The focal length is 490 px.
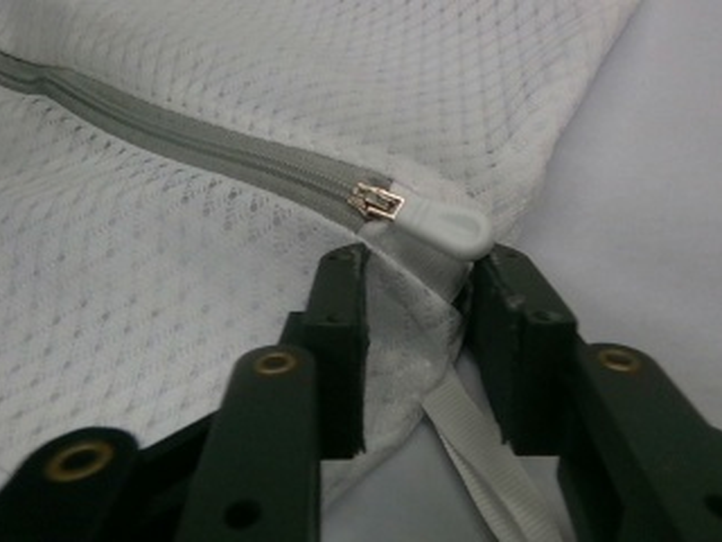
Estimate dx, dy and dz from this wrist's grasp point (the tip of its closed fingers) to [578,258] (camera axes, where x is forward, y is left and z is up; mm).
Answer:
(2, -36, 9)

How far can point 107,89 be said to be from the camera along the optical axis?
152 mm

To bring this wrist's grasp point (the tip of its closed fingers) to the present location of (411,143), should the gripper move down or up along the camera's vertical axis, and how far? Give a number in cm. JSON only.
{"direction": "up", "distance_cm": 3.7}

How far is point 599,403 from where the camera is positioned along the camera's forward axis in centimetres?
5.9

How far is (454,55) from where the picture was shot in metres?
0.143

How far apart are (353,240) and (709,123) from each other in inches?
4.20

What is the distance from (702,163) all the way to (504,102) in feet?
0.179

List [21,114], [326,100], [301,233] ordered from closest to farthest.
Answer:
1. [301,233]
2. [326,100]
3. [21,114]

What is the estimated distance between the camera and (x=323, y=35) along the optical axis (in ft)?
0.537

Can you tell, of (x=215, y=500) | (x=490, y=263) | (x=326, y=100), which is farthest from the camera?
(x=326, y=100)

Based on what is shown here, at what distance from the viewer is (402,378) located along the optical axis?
0.289 feet

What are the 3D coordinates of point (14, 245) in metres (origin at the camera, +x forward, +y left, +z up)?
(0.120, 0.081, 0.006)

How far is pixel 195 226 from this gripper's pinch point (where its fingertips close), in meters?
0.056

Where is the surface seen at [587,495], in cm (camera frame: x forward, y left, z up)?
(6.5, -3.1, -3.1)

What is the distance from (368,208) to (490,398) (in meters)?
0.043

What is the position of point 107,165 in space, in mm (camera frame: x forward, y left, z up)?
(136, 68, 28)

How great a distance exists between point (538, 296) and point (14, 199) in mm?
133

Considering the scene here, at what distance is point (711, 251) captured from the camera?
109 mm

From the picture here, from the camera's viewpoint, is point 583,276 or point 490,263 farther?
point 583,276

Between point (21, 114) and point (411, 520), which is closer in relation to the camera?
point (411, 520)

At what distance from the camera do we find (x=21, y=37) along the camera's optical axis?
179 millimetres

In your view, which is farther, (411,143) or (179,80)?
(179,80)

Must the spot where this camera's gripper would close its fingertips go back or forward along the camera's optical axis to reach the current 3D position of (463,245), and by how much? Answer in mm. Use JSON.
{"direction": "back", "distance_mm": 24}

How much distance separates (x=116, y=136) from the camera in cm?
14.5

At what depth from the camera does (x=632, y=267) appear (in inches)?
4.34

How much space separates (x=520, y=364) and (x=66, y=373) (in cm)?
8.7

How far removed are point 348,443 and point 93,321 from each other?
0.210 ft
